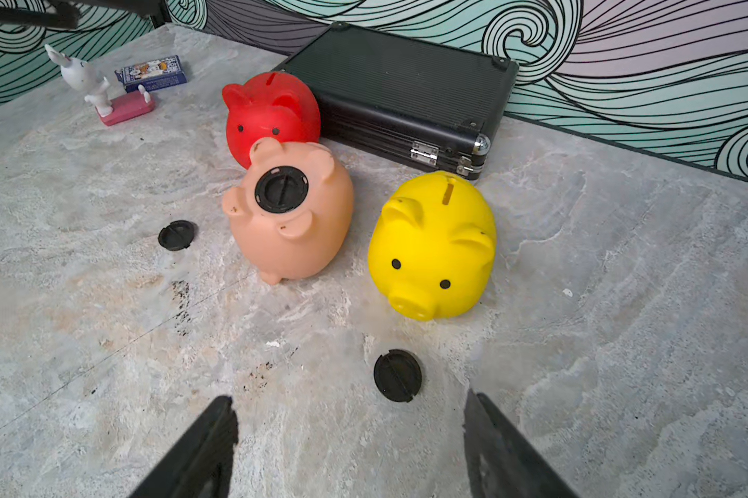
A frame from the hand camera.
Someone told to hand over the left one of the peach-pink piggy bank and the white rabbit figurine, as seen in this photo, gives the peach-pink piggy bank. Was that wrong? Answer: yes
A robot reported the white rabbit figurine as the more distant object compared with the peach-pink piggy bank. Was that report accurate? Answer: yes
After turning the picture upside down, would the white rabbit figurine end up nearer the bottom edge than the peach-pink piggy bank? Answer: yes
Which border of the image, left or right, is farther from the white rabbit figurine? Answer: right
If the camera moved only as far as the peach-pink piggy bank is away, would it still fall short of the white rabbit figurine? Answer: yes
